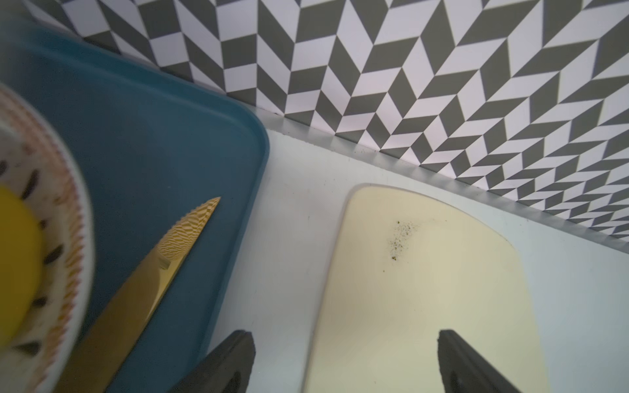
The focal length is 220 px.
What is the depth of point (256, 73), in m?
0.192
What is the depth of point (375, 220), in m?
0.205
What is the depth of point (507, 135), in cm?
22.4
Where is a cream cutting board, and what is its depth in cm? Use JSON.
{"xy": [425, 289], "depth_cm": 19.1}
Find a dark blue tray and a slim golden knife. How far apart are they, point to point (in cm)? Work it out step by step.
Dark blue tray: at (153, 143), depth ≈ 16.5 cm
Slim golden knife: at (146, 289), depth ≈ 12.7 cm
Offset in the image plane ≈ 9.2 cm
Depth offset = 16.5 − 12.7 = 3.8 cm
Total distance = √(offset in the image plane² + depth offset²) = √(9.2² + 3.8²) = 10.0 cm
